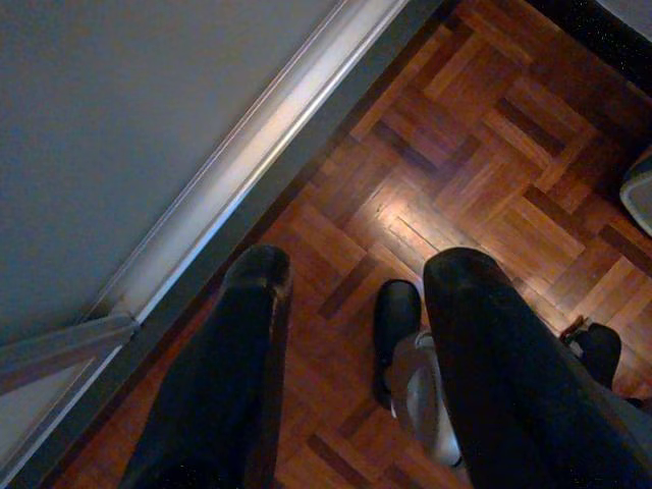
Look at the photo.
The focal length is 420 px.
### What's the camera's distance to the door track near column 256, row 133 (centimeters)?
~50.7 centimetres.

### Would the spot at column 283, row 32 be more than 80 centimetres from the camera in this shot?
No.

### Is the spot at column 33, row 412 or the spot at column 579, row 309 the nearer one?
The spot at column 33, row 412.

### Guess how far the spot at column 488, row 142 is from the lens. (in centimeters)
~63.2 centimetres.

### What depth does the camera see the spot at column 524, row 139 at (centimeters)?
~62.9 centimetres.

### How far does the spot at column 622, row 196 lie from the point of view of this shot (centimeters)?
~58.0 centimetres.

